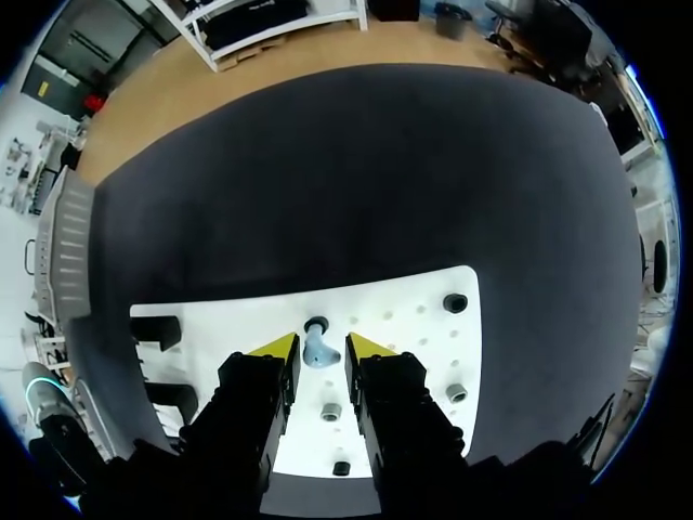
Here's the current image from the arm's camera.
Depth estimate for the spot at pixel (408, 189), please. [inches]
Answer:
approx. 5.3 in
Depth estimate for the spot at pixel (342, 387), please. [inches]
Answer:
approx. 4.9 in
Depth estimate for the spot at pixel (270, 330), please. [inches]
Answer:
approx. 5.4 in
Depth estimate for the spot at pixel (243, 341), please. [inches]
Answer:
approx. 5.4 in
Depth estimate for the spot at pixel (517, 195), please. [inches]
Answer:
approx. 4.8 in
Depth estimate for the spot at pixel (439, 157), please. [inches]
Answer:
approx. 5.3 in
